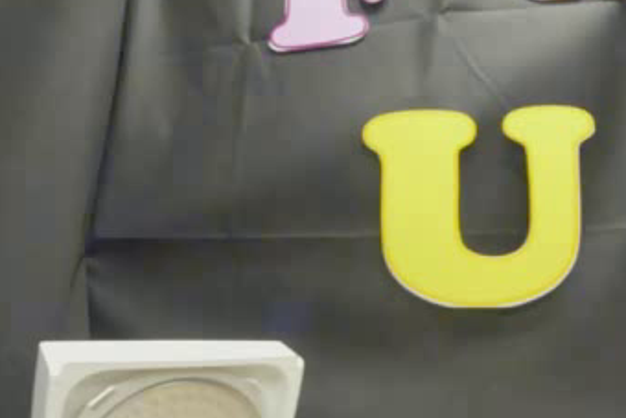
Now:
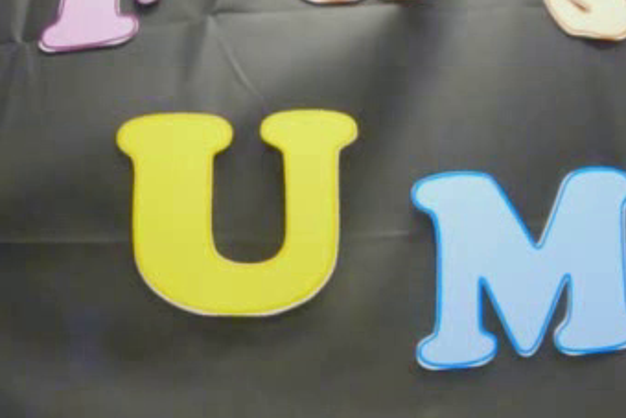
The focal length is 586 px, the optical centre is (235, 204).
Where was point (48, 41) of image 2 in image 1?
[278, 41]
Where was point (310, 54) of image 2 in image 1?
[540, 50]
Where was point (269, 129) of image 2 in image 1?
[511, 125]
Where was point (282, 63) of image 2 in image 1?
[515, 60]
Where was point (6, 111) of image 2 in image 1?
[242, 110]
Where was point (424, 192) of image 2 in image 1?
out of view
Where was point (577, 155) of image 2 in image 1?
out of view
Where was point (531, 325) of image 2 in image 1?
out of view
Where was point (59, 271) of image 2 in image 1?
[308, 265]
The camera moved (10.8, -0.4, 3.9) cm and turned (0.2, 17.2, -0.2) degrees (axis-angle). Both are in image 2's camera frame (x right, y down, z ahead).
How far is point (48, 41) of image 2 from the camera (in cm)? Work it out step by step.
Match in image 1: (278, 41)
Lens distortion: too large to triangulate
Depth by eye ≈ 99.8 cm
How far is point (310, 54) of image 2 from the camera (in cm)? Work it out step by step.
Match in image 1: (540, 50)
Lens distortion: too large to triangulate
Depth by eye ≈ 89.7 cm
